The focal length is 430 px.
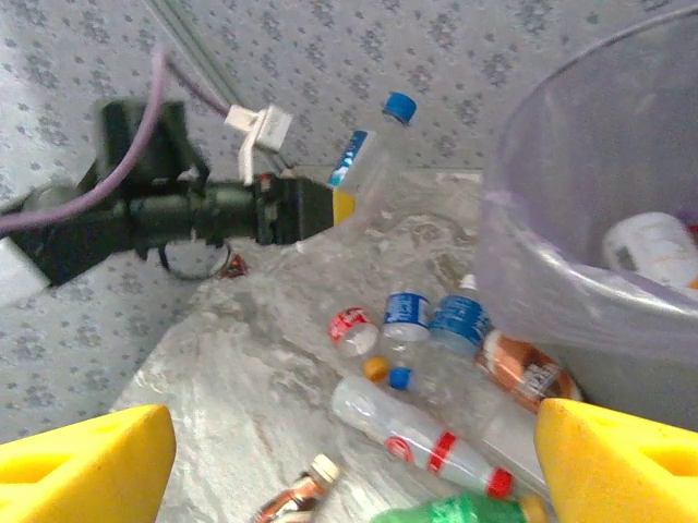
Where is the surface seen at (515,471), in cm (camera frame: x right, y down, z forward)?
(15.0, 19.1, 38.5)

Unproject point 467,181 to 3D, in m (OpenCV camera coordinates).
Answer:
(0.191, -0.132, 0.696)

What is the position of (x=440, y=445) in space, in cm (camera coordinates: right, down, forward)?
(9.0, 18.4, 42.5)

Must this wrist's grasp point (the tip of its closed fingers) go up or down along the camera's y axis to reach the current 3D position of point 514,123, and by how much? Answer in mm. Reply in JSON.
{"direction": "up", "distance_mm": 137}

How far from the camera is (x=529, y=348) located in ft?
1.41

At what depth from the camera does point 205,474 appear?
58.3 cm

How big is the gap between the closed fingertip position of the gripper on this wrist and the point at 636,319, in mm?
165

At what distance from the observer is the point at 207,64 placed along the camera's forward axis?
82.0 centimetres

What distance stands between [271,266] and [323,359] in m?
0.25

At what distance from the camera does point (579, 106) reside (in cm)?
33.5

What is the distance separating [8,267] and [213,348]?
0.45m

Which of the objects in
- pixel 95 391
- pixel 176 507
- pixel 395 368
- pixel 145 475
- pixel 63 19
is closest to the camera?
pixel 145 475

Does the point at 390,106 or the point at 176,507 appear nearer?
the point at 390,106

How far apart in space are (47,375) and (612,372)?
0.81 meters

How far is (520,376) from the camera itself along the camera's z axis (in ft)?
1.37

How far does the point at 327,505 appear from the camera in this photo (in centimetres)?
48.4

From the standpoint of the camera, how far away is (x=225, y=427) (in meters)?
0.62

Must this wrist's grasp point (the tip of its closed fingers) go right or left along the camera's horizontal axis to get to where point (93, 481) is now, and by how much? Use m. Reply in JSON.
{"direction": "left", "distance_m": 0.042}

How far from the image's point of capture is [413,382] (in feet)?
1.64

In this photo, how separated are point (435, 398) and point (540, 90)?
344 millimetres

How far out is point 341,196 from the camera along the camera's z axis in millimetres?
410

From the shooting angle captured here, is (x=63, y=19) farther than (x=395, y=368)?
Yes

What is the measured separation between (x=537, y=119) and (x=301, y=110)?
1.939ft

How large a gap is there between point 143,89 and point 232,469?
65.2cm

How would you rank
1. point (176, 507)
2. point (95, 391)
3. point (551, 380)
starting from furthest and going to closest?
1. point (95, 391)
2. point (176, 507)
3. point (551, 380)

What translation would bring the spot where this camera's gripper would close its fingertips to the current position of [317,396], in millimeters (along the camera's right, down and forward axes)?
(-45, 147, 485)

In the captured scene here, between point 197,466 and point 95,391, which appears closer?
point 197,466
